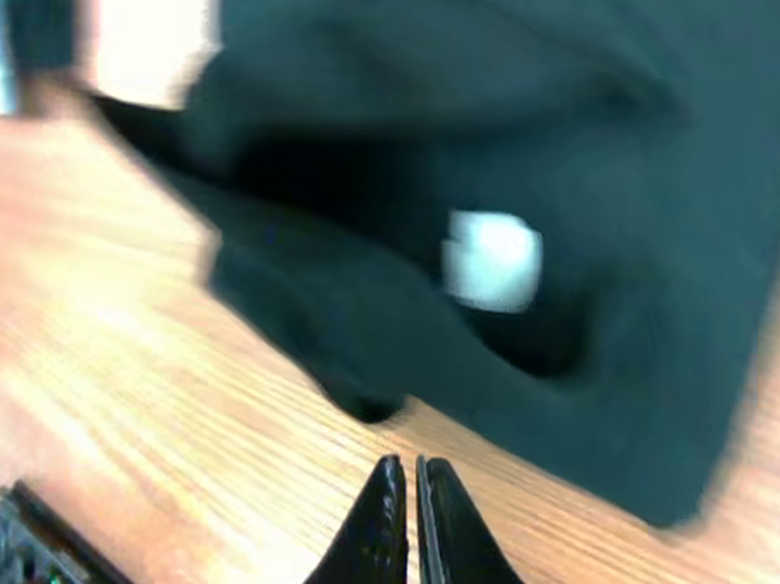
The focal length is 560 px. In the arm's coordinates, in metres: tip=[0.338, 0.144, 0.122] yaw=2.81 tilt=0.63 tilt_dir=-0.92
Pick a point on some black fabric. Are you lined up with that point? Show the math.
Black fabric: pixel (590, 100)
Spot straight below the gripper: (602, 345)
Gap right in the picture ≈ -0.006 m
Gap up in the picture ≈ 0.086 m
Picture right, in the arm's axes = (cos(yaw), sin(yaw)) = (cos(2.81), sin(2.81)) = (-0.946, 0.326)
Picture up, in the arm's axes = (-sin(yaw), cos(yaw)) = (-0.326, -0.946)
Move = gap right * picture right + gap up * picture up = -0.006 * (-0.946, 0.326) + 0.086 * (-0.326, -0.946) = (-0.022, -0.083) m
Target = tip + move = (0.338, 0.144) + (-0.022, -0.083) = (0.316, 0.061) m
Distance to move = sqrt((-0.022)^2 + (-0.083)^2) = 0.086 m
Lined up (within 0.02 m)? 0.086 >= 0.02, so no
